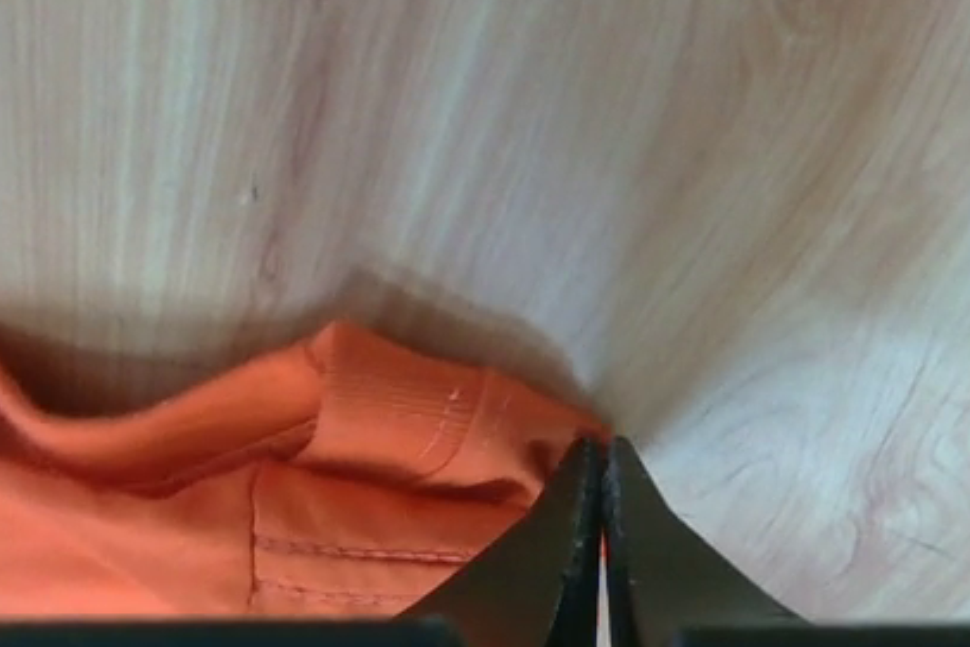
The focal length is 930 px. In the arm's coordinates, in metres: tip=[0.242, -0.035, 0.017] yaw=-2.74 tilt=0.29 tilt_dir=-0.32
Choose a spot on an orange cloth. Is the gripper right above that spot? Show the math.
Orange cloth: pixel (326, 479)
Where the gripper would land: (607, 454)
Error right in the picture ~ -0.047 m
Error up in the picture ~ -0.006 m
Picture right, in the arm's axes = (cos(yaw), sin(yaw)) = (cos(-2.74), sin(-2.74)) = (-0.920, -0.391)
Picture up, in the arm's axes = (-sin(yaw), cos(yaw)) = (0.391, -0.920)
Move = error right * picture right + error up * picture up = -0.047 * (-0.920, -0.391) + (-0.006) * (0.391, -0.920) = (0.041, 0.024) m
New position = tip + move = (0.242, -0.035) + (0.041, 0.024) = (0.283, -0.011) m
Length of the move = sqrt(0.041**2 + 0.024**2) = 0.048 m
Lined up (within 0.02 m)? 0.048 >= 0.02, so no
